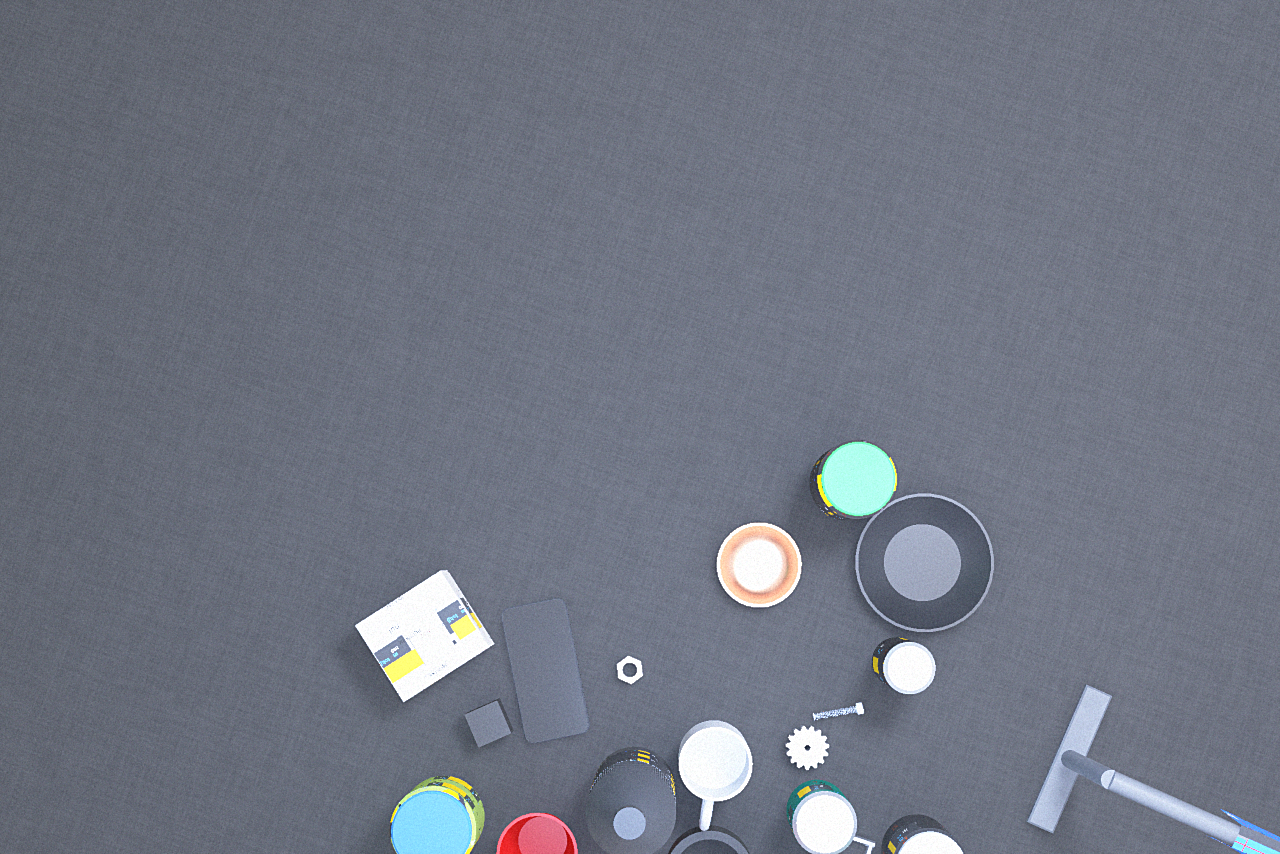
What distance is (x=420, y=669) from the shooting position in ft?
7.506

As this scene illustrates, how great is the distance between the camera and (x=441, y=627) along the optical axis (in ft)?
7.514

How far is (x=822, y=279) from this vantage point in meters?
2.383

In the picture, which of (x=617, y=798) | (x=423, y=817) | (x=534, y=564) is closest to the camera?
(x=617, y=798)

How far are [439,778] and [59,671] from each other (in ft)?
1.417

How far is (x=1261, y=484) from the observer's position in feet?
7.758

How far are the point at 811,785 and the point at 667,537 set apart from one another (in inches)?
12.05

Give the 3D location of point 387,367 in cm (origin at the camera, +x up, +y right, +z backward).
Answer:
(6.5, -27.5, -238.3)

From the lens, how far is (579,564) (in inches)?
93.24

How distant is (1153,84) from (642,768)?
93.8cm

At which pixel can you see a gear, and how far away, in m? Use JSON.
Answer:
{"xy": [809, 753], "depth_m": 2.333}

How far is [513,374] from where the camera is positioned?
2381 millimetres

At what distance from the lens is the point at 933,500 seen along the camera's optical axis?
7.697 ft

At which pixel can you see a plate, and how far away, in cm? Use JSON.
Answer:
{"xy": [924, 562], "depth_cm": 236.0}

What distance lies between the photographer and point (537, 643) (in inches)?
92.74

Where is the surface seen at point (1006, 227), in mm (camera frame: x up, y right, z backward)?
(218, 400, -2384)

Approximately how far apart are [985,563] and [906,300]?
0.298 m

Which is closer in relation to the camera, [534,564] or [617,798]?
[617,798]

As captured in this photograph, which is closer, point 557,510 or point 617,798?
point 617,798
